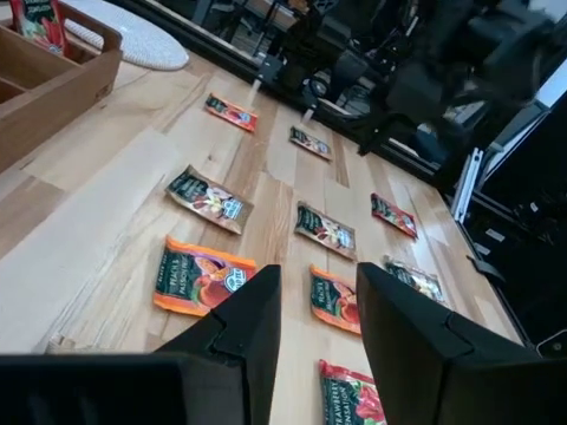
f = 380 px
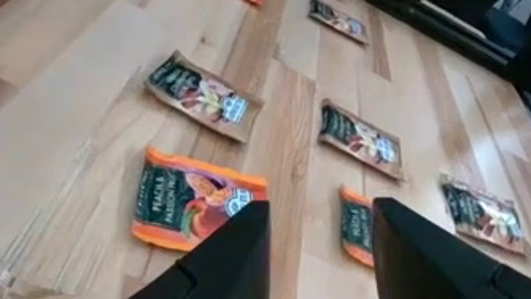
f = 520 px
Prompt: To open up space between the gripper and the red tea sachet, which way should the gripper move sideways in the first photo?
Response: right

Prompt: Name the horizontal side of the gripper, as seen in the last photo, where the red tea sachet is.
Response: right

